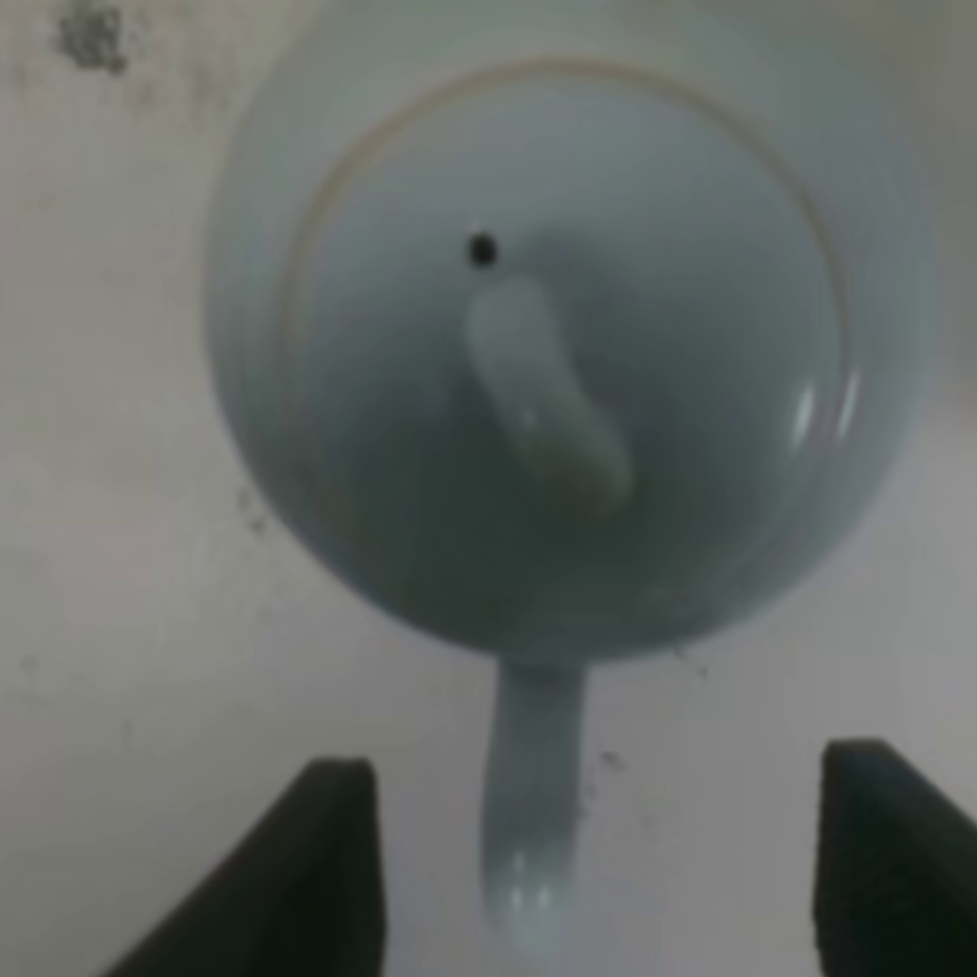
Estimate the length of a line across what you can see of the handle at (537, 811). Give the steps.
Physical size ≈ 1.5 cm
Edge pixels: (483, 807), (577, 814)
Apparent size = √((577 - 483)² + (814 - 807)²) = 94 px
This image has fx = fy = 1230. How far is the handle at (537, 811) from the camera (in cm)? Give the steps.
Distance = focal length × physical size / apparent size = 1230 × 1.5 / 94 = 19.6 cm
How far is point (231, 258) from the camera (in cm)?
17.2
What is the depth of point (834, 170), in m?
0.164
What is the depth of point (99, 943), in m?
0.212
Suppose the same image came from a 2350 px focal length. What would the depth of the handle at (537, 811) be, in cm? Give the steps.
Distance = focal length × physical size / apparent size = 2350 × 1.5 / 94 = 37.5 cm
